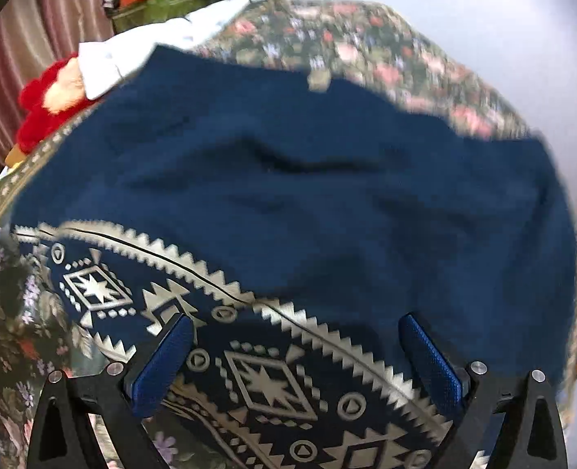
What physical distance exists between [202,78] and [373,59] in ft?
0.955

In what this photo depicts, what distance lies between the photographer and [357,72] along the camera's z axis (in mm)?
298

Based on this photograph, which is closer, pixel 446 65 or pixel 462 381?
pixel 462 381

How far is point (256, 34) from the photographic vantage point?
317mm

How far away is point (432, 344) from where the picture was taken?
0.074 metres

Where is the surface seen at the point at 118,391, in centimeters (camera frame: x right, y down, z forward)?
(-5.0, 4.5, 5.0)

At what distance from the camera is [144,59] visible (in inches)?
12.23

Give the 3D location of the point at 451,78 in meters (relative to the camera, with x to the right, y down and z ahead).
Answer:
(0.275, -0.271, 0.301)

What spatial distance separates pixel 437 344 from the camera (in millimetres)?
73

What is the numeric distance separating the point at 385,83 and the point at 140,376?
15.39 inches

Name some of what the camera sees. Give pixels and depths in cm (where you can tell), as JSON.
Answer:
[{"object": "bed", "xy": [375, 60], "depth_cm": 31.3}, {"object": "blue garment", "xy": [314, 194]}]

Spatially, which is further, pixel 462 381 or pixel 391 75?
pixel 391 75

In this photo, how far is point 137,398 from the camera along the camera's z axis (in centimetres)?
5.2

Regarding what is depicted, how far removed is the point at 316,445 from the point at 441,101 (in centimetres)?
36.3

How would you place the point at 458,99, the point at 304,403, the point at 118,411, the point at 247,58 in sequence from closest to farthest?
the point at 118,411, the point at 304,403, the point at 458,99, the point at 247,58

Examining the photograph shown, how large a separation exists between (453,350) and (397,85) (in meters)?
0.351

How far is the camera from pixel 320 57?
0.307 m

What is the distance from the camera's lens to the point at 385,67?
1.016ft
